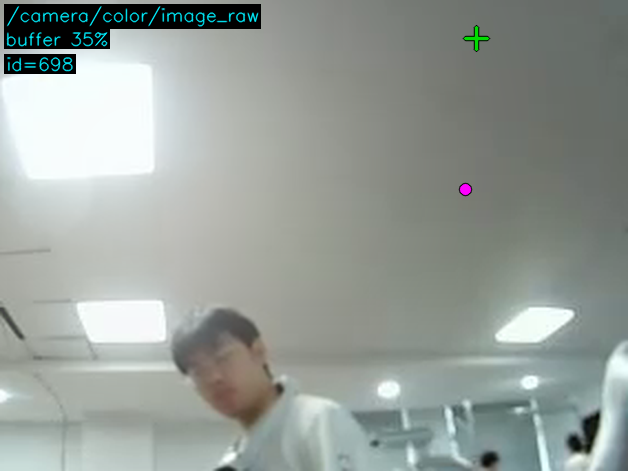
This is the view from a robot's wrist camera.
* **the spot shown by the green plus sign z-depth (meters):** 1.74
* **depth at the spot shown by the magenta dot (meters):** 2.53
